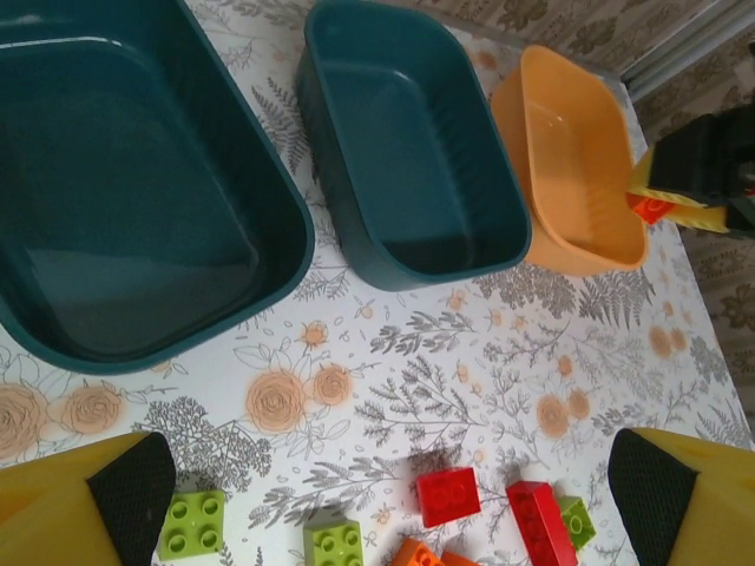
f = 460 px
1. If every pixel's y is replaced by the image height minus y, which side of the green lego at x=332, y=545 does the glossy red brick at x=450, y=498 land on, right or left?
right
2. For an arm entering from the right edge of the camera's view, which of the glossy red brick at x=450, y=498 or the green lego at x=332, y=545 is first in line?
the glossy red brick
